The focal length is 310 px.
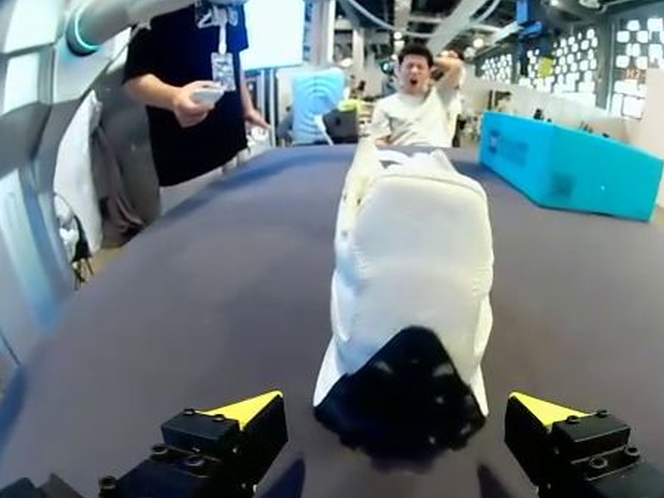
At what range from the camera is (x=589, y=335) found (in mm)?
168

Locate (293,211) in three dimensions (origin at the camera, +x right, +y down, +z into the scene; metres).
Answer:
(-0.054, -0.052, 0.430)

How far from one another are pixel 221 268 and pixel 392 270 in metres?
0.246

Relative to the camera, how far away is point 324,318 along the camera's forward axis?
0.221m

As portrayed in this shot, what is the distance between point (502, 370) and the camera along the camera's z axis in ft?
0.518

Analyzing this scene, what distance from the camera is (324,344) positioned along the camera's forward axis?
19.8cm

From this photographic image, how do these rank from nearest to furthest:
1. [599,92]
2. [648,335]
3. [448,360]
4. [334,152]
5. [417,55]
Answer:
1. [448,360]
2. [648,335]
3. [334,152]
4. [417,55]
5. [599,92]

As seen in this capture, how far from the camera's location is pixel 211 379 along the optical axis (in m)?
0.176

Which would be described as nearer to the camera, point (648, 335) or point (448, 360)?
point (448, 360)

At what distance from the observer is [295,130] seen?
10.383 ft

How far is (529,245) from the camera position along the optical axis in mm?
301

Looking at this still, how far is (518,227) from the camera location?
348mm

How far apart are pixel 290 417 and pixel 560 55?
25.796 ft

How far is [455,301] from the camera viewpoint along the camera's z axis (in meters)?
0.091

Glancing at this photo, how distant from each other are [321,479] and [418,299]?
0.099 metres

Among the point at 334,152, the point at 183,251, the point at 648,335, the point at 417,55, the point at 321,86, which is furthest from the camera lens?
the point at 321,86

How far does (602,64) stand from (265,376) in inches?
300.16

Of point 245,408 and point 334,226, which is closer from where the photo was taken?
point 245,408

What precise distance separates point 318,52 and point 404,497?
20.095 feet

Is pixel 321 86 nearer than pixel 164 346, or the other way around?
pixel 164 346

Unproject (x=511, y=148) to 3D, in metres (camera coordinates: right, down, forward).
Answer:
(0.342, -0.213, 0.518)

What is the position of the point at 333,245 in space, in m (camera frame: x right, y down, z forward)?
(0.001, -0.004, 0.327)

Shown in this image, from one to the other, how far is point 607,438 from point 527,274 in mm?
238
